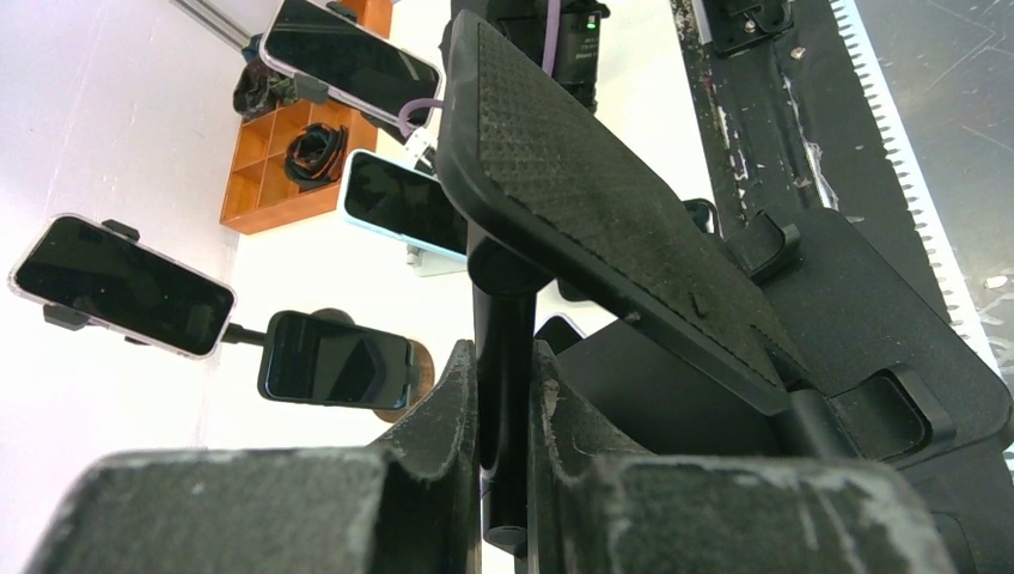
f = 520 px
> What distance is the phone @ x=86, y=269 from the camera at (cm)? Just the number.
40.8
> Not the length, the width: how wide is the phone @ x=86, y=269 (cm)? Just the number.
7.1
